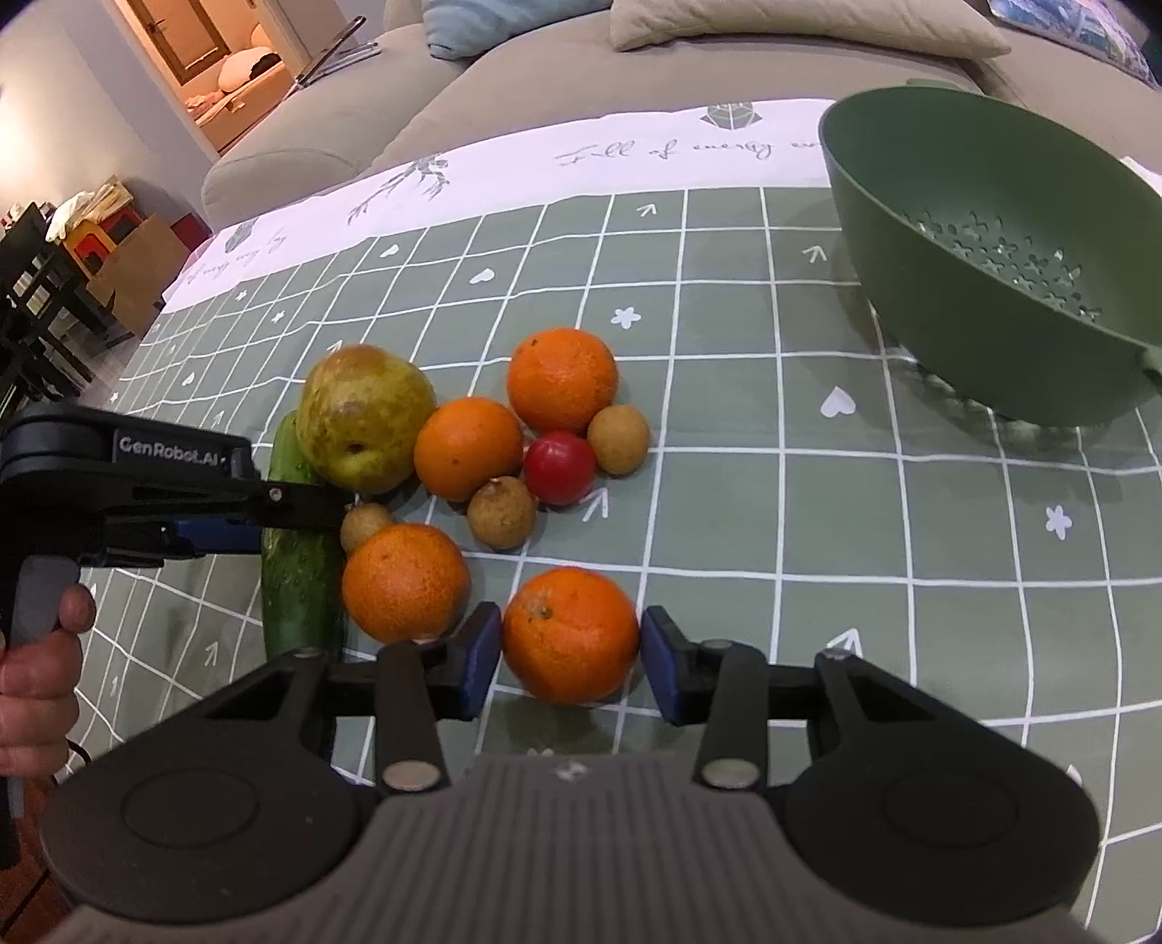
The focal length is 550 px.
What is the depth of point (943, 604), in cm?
15.1
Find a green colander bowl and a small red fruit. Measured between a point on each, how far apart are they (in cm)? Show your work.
Green colander bowl: pixel (1006, 250), depth: about 20.8 cm
Small red fruit: pixel (558, 463), depth: about 19.6 cm
Difference in the image plane: about 27.5 cm
Depth difference = 20.8 - 19.6 = 1.2 cm
Total distance = sqrt(difference in the image plane^2 + depth difference^2) = sqrt(27.5^2 + 1.2^2) = 27.5 cm
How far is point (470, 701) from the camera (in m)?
0.094
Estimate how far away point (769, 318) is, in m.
0.230
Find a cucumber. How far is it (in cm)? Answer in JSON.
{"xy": [304, 611], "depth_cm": 18.9}
